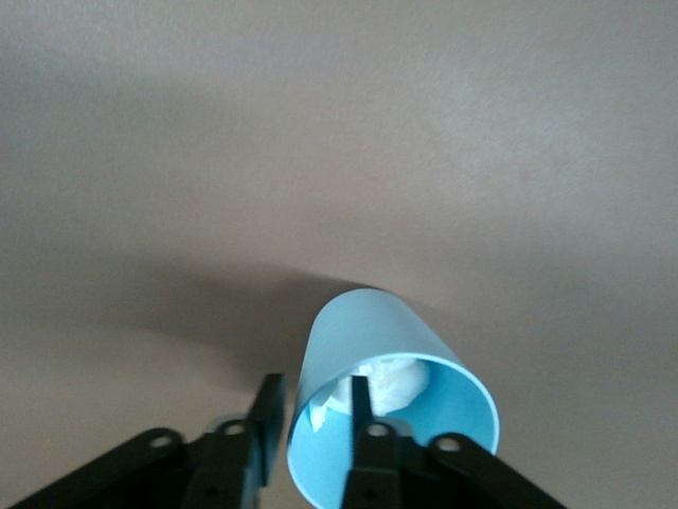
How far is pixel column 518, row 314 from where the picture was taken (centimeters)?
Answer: Approximately 22.2 cm.
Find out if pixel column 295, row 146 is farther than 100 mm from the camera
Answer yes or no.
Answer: Yes
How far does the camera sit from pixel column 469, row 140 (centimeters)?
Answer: I'd estimate 19.2 cm.
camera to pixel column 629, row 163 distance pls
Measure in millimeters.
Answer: Pixel column 629, row 163 sits about 201 mm away.
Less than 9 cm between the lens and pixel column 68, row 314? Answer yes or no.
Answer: No
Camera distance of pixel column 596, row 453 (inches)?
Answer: Around 10.1 in.
